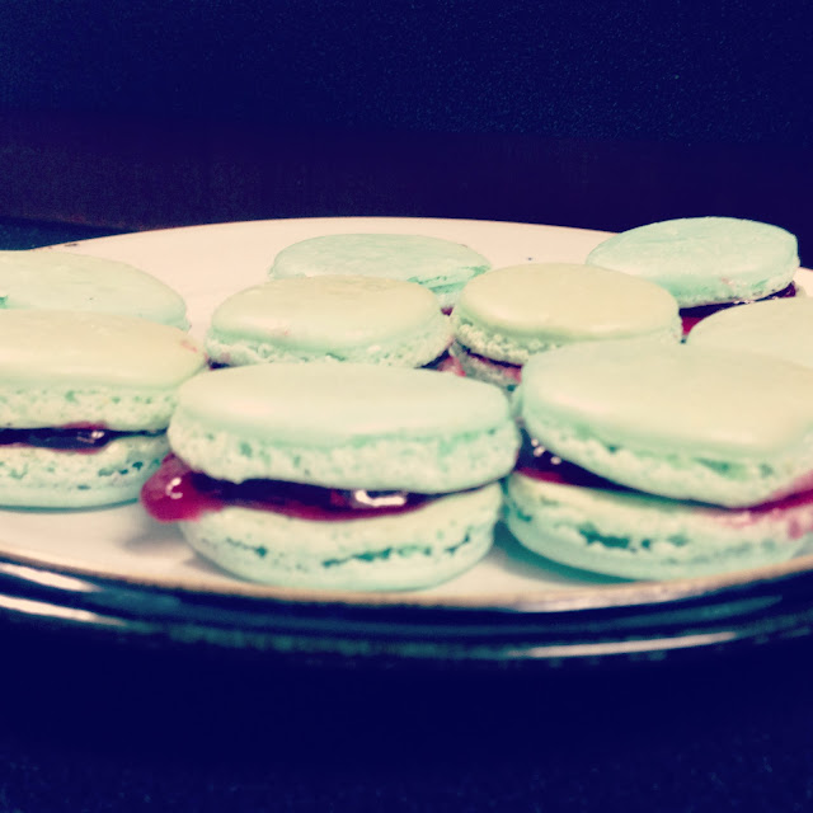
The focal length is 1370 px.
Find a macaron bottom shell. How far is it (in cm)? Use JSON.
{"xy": [352, 544], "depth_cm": 17.7}
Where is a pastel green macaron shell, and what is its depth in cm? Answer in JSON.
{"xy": [344, 426], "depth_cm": 17.4}
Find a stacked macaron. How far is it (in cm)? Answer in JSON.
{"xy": [335, 474], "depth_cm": 17.5}
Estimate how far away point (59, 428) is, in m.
0.20
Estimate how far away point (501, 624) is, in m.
0.15
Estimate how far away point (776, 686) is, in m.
0.17
